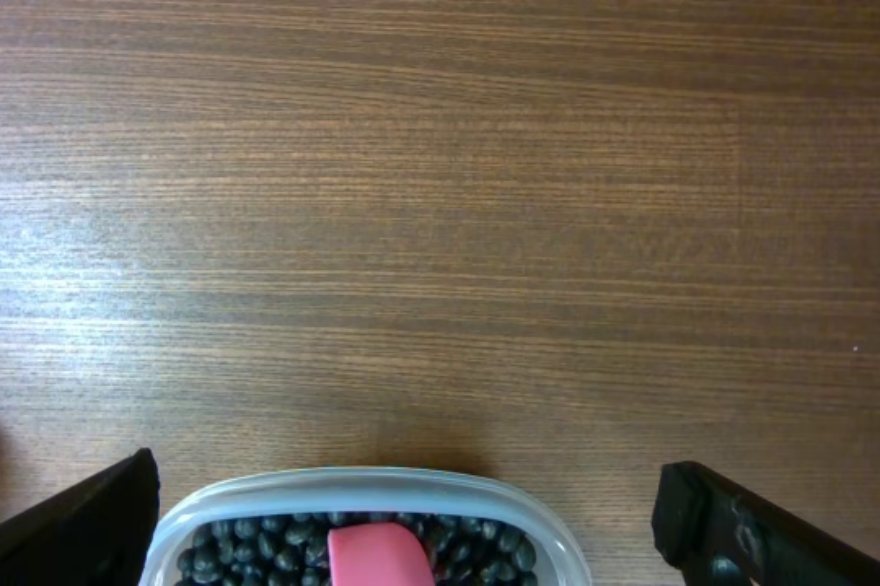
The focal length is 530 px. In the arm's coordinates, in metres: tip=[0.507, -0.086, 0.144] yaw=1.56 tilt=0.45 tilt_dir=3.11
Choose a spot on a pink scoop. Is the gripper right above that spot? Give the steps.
Pink scoop: at (378, 559)
Spot straight below the gripper: (413, 374)
Error right in the image ≈ -0.012 m
Error up in the image ≈ -0.058 m
Image right, in the arm's axes = (cos(yaw), sin(yaw)) = (cos(1.56), sin(1.56)) = (0.011, 1.000)
Image up, in the arm's axes = (-sin(yaw), cos(yaw)) = (-1.000, 0.011)
Move = error right * image right + error up * image up = -0.012 * (0.011, 1.000) + (-0.058) * (-1.000, 0.011) = (0.058, -0.013) m
Goal = tip + move = (0.507, -0.086) + (0.058, -0.013) = (0.565, -0.099) m
Distance to move = sqrt(0.058^2 + (-0.013)^2) = 0.059 m
Lined up (within 0.02 m)? 0.059 >= 0.02, so no
